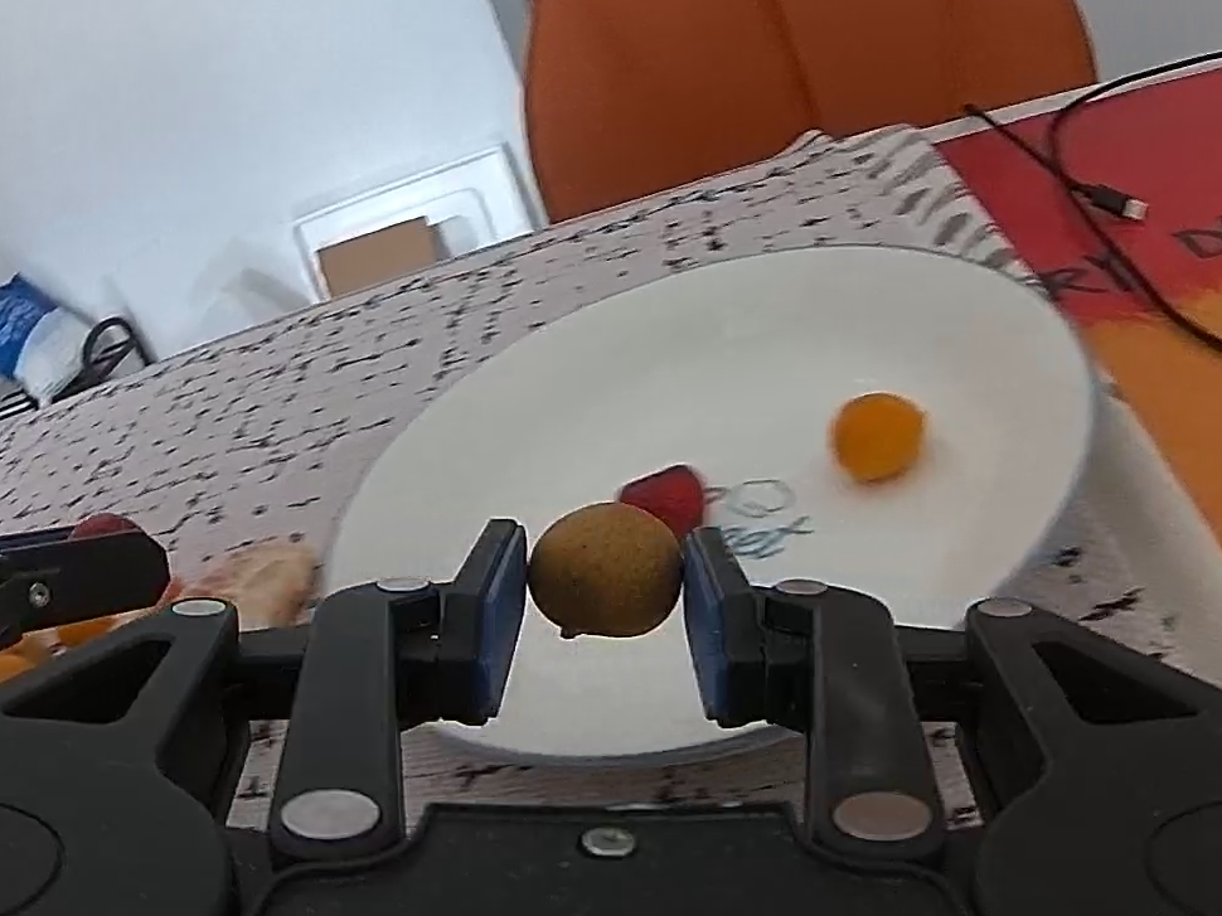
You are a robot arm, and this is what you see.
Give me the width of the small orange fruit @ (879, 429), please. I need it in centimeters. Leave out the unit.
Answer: 2.5
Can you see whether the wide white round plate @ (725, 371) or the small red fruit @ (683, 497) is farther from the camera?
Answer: wide white round plate
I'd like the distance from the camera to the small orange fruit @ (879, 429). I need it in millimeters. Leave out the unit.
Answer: 241
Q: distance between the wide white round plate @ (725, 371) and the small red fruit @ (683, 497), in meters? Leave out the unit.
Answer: 0.075
